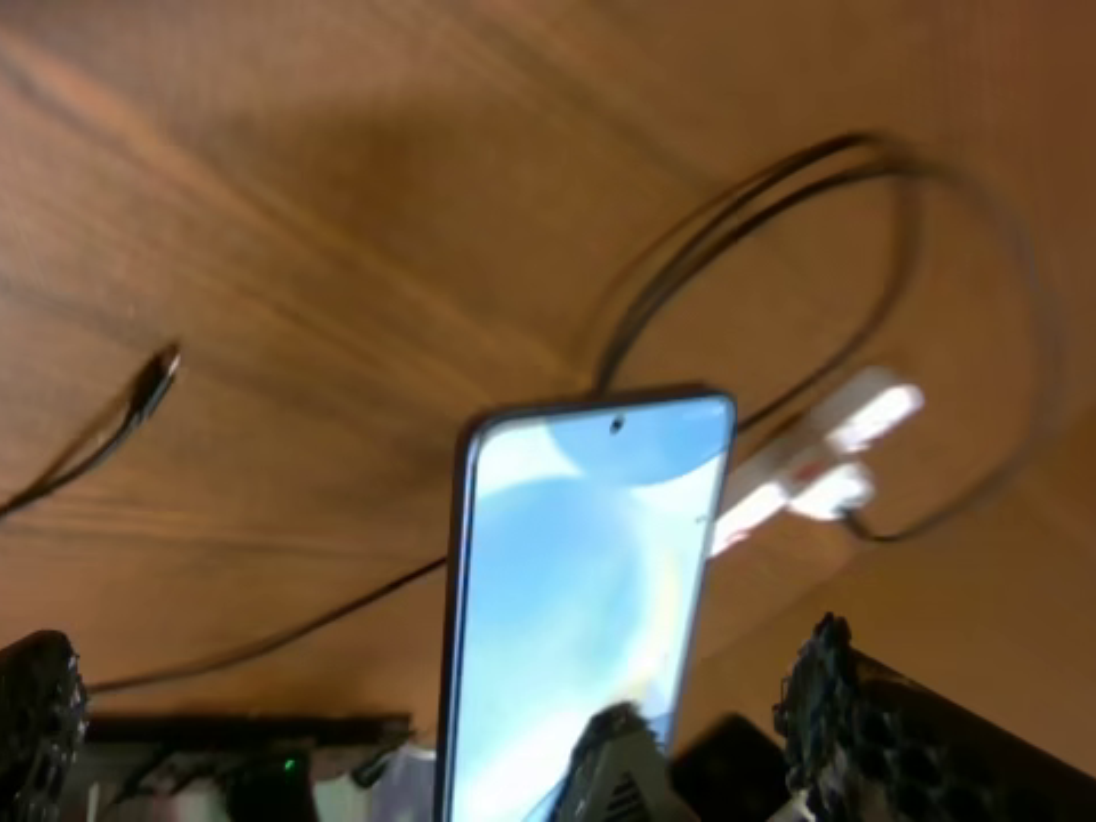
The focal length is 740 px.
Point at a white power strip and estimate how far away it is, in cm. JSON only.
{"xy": [802, 476], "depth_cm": 49.9}
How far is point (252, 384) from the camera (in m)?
0.316
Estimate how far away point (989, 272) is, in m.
0.473
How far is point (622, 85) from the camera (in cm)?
27.4
